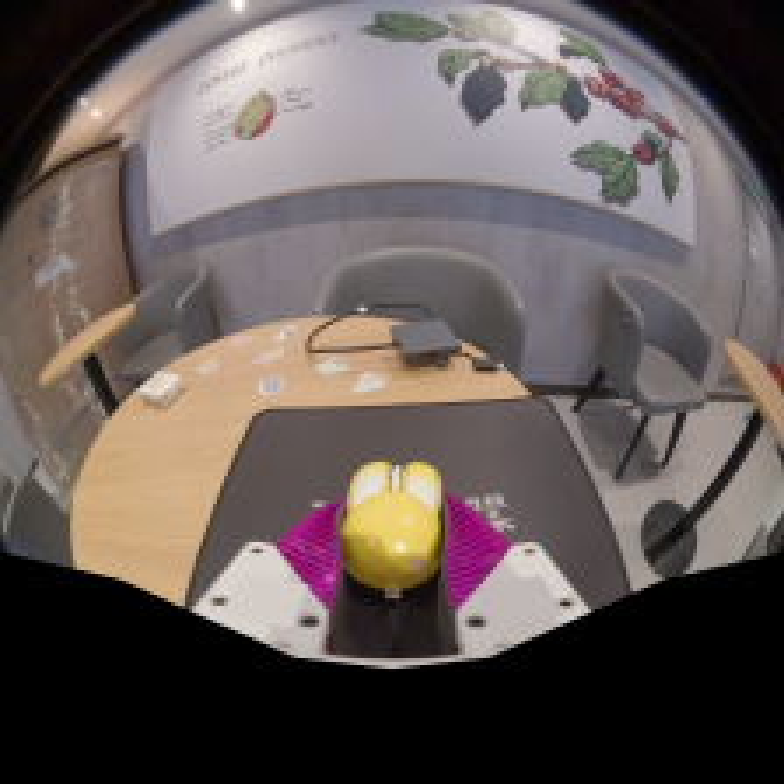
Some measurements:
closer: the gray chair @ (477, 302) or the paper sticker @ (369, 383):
the paper sticker
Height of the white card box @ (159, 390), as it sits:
2 cm
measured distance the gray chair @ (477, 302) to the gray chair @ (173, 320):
166 cm
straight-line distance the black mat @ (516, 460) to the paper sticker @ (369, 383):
17 cm
